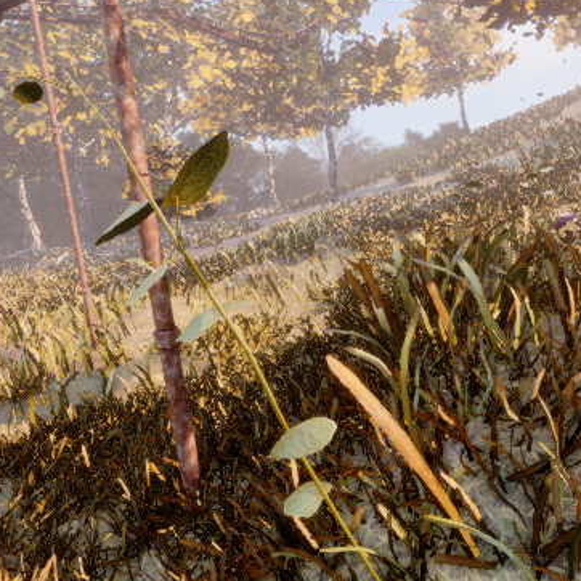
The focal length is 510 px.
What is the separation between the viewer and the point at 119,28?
4.08 metres

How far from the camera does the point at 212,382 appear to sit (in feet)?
29.9

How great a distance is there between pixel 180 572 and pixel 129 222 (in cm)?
234

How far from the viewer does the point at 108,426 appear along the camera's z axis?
24.4ft

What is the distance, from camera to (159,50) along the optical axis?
46648 millimetres

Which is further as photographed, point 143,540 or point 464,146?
point 464,146

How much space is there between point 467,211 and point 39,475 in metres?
15.2

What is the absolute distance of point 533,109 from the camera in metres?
48.0

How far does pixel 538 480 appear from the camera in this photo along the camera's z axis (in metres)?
2.23

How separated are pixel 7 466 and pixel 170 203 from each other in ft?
21.1

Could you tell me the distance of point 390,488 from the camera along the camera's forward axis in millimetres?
2716

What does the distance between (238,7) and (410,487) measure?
2214 inches

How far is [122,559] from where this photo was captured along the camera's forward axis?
4.32 m

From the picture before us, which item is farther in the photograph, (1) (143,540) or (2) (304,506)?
(1) (143,540)

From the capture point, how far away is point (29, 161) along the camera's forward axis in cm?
6868

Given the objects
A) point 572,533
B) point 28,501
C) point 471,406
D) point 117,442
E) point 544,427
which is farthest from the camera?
point 117,442

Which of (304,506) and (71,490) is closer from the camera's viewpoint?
(304,506)

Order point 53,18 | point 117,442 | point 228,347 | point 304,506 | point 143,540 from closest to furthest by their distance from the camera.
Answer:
point 304,506
point 143,540
point 117,442
point 228,347
point 53,18

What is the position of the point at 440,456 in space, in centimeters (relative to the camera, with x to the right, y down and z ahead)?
(77, 84, 258)

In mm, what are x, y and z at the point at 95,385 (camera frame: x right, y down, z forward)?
(-3817, 1864, 10564)

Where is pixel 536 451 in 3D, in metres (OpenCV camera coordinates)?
(1.19, 0.77, 2.41)

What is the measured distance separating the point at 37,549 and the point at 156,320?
2658 millimetres

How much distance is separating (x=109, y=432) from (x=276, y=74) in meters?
37.3
